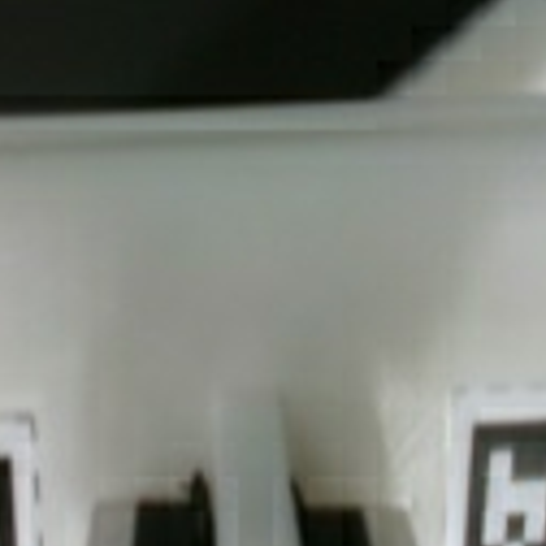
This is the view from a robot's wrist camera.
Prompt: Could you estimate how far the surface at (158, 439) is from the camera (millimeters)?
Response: 81 millimeters.

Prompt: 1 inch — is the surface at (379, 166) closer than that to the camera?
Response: No.

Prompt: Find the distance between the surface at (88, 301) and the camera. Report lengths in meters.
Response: 0.077 meters.

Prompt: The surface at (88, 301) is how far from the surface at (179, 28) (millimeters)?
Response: 77 millimeters.

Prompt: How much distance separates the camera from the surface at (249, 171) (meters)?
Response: 0.076 meters.

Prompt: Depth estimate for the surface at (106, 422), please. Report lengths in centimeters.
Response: 8.0 centimeters.

